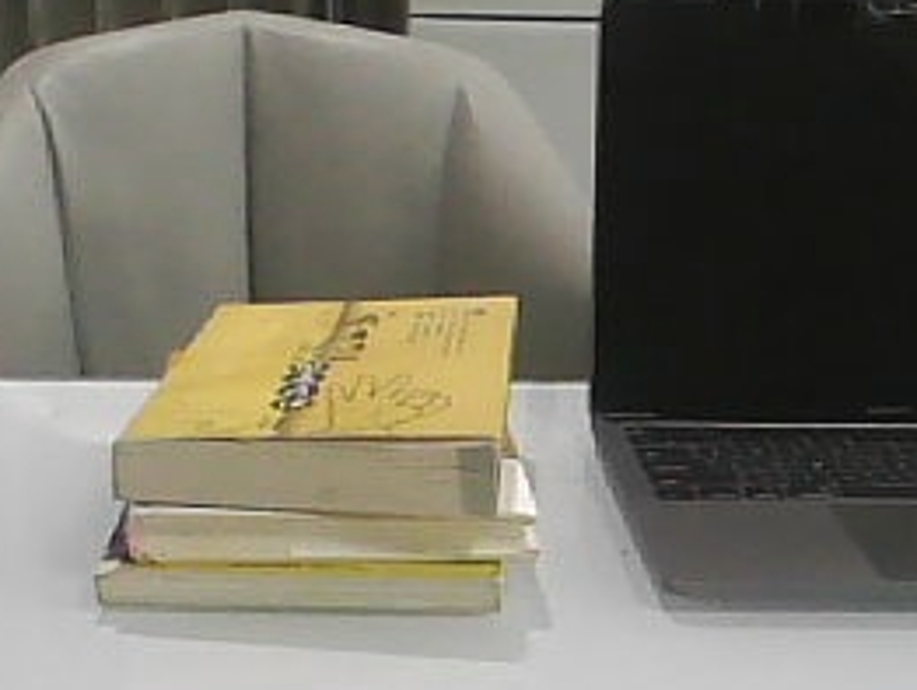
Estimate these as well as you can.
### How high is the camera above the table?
0.270 m

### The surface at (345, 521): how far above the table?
0.034 m

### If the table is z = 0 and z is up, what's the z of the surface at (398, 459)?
0.060 m

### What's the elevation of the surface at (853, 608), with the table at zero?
0.000 m

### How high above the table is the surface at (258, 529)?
0.030 m

